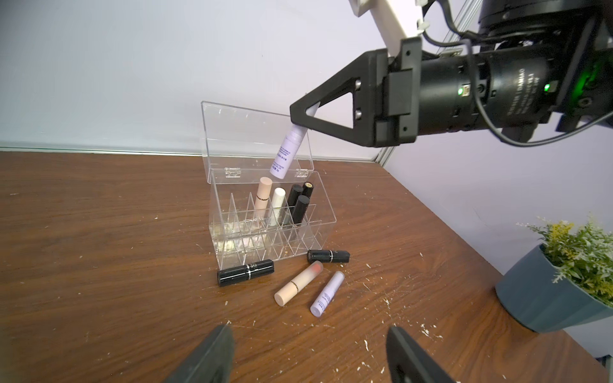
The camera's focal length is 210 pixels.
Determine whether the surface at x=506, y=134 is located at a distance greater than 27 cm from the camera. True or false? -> false
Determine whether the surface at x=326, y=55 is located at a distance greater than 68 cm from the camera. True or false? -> false
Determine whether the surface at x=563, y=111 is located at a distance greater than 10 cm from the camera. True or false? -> true
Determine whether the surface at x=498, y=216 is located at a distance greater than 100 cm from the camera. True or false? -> false
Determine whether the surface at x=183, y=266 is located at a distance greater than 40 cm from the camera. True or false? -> false
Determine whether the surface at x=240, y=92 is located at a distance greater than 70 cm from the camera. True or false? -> false
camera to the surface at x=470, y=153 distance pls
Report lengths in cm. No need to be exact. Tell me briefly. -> Roughly 61 cm from the viewpoint.
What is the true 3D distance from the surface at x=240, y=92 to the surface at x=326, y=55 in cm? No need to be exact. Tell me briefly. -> About 22 cm apart.
